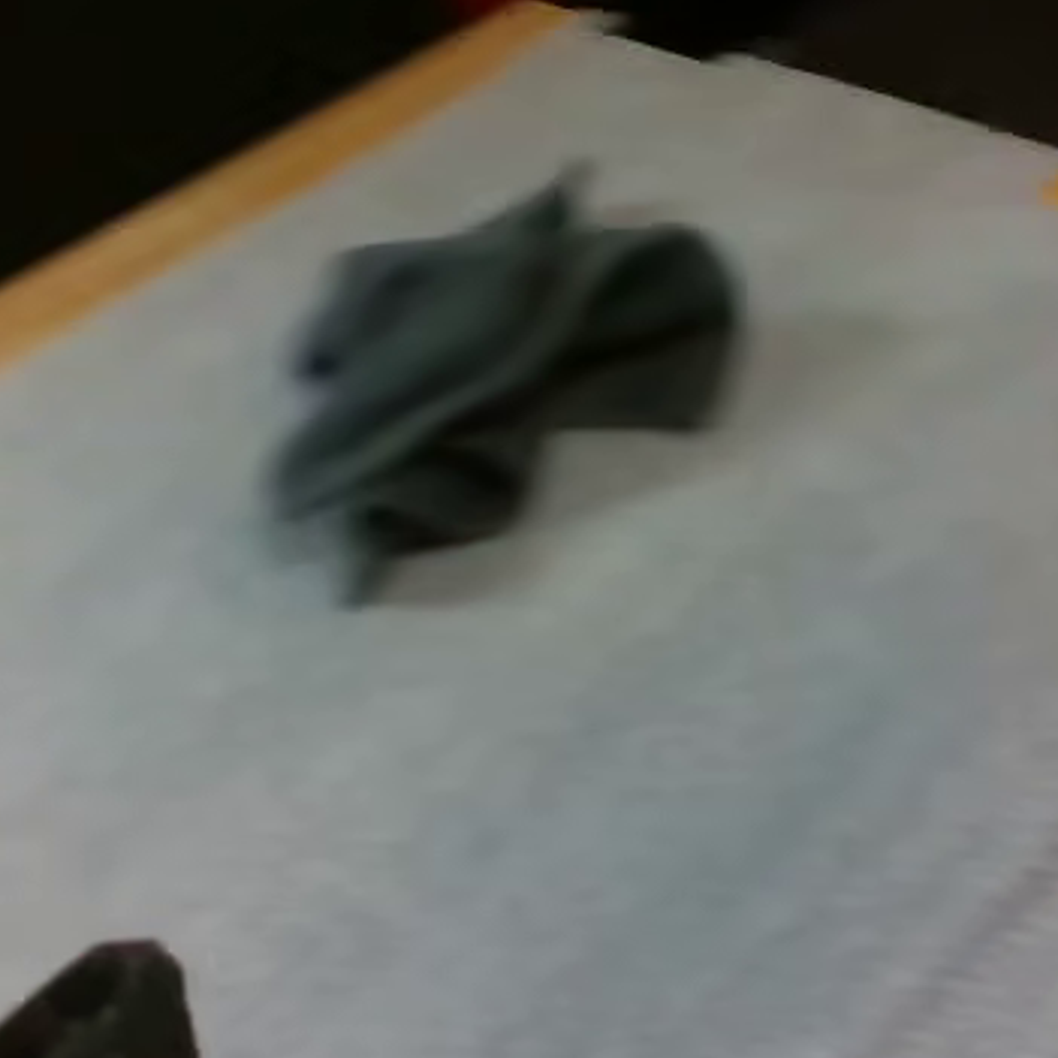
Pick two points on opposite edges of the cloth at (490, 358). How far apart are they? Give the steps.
Physical size ~ 16.9 cm
Opposite edges: (281, 465), (711, 246)
Size in the image = sqrt((711 - 281)**2 + (465 - 246)**2) = 483 px
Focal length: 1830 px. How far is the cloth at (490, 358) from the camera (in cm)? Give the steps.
Distance = focal length * physical size / size in the image = 1830 * 16.9 / 483 = 64.0 cm
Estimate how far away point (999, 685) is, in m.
0.527
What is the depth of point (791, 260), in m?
0.694
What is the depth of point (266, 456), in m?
0.635
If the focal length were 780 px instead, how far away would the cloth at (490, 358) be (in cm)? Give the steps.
Distance = focal length * physical size / size in the image = 780 * 16.9 / 483 = 27.3 cm
